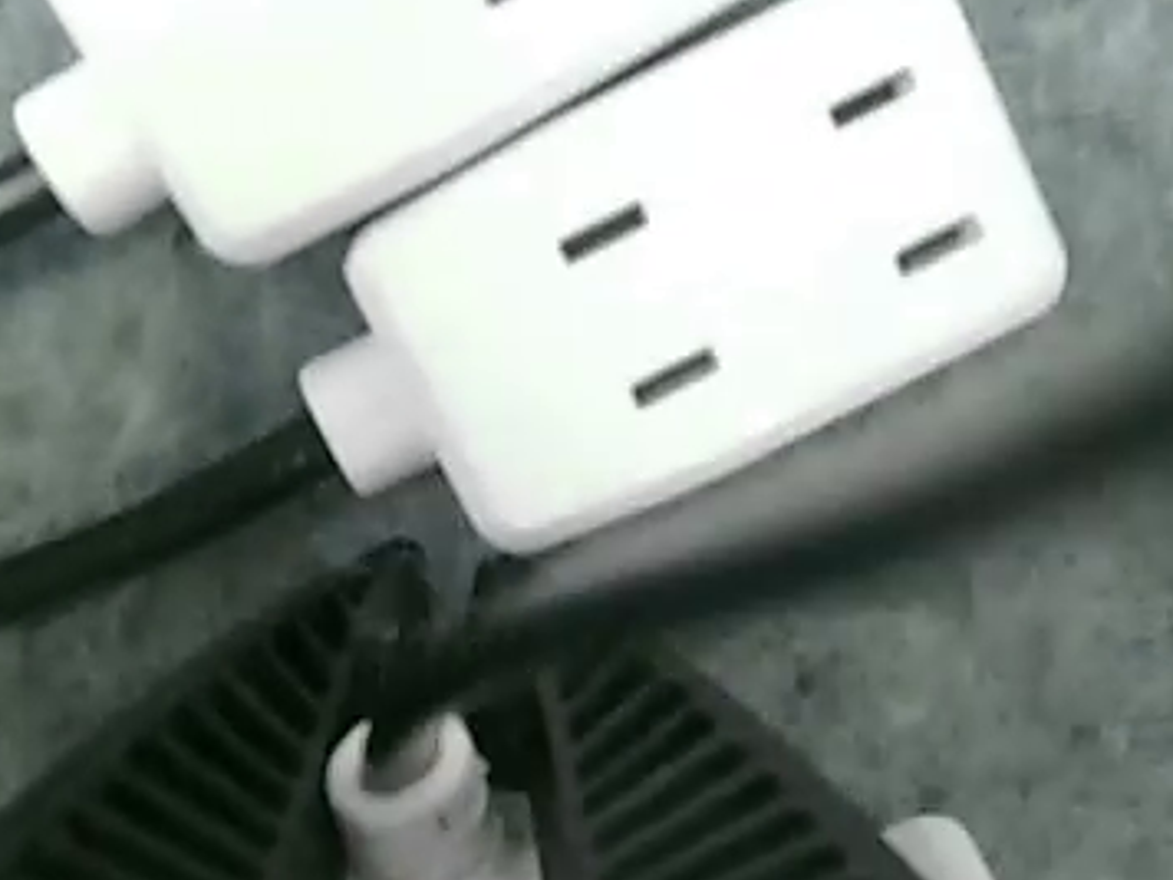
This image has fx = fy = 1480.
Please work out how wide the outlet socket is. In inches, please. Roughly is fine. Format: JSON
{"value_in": 1}

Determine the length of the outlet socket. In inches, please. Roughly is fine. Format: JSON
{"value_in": 2}

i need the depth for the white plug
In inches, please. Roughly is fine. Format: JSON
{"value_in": 4}

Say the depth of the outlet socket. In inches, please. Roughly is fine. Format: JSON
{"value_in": 4}

